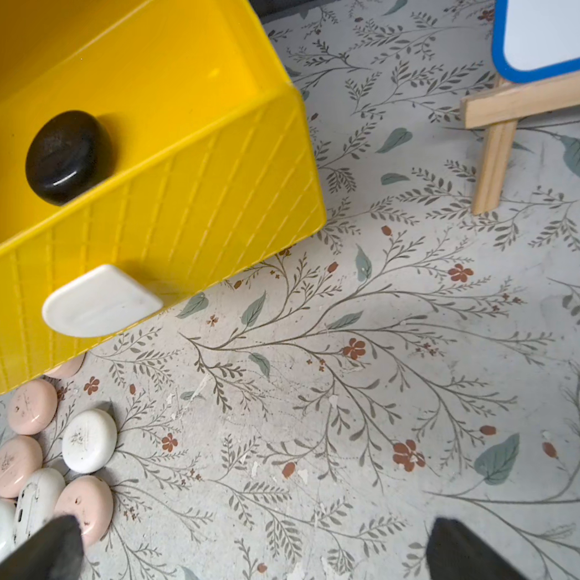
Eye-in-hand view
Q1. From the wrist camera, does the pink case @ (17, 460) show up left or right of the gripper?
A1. left

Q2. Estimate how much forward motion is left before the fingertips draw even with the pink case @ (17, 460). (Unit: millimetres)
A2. 183

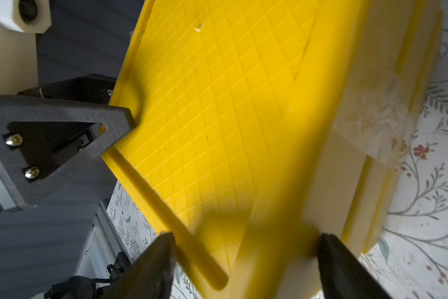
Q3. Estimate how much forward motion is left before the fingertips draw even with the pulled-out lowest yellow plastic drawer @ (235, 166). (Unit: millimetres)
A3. 13

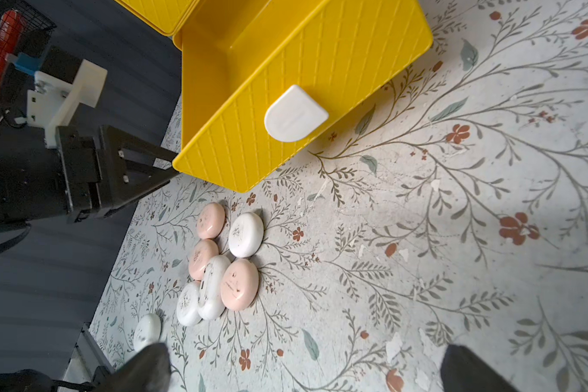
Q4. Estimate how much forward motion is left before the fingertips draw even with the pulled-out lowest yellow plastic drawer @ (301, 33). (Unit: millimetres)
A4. 114

